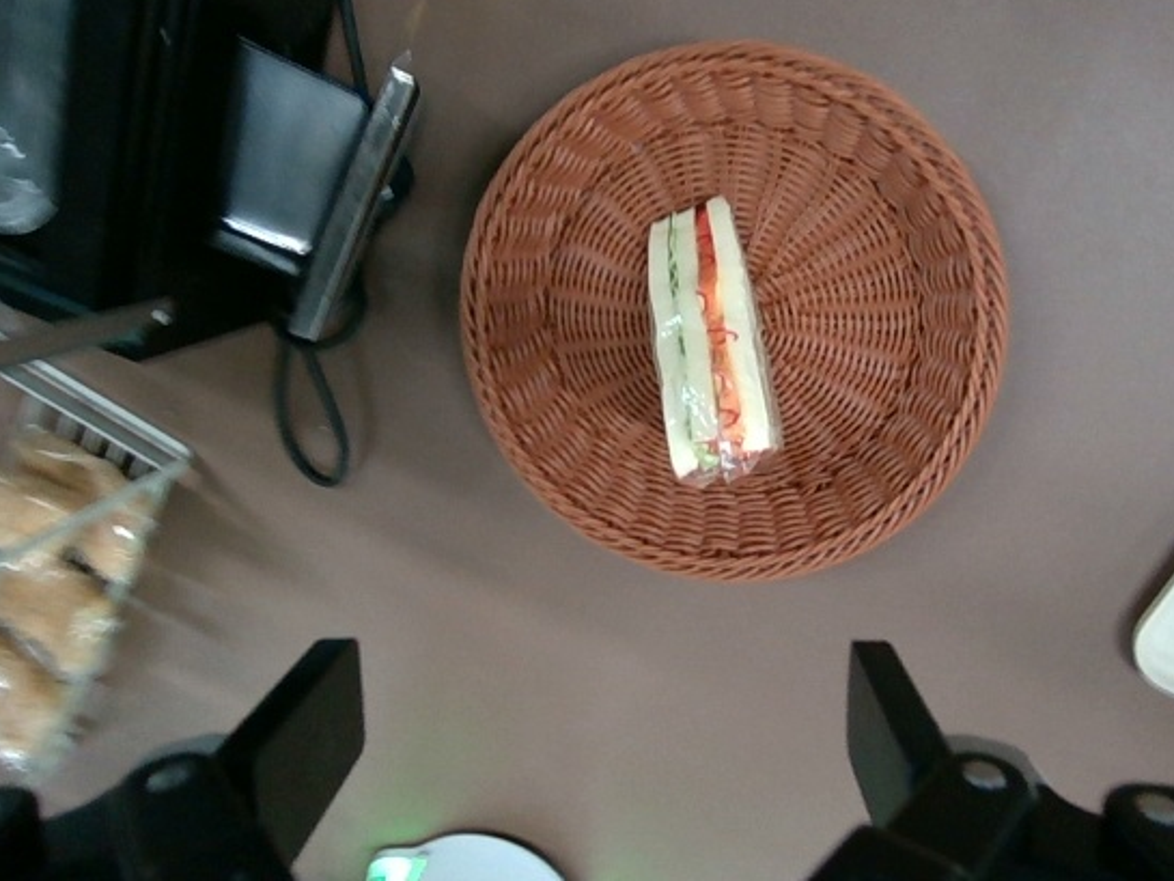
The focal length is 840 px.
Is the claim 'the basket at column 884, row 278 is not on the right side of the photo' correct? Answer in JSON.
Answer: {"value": "no"}
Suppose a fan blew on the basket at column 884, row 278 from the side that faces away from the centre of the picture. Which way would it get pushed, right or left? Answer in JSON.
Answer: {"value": "left"}
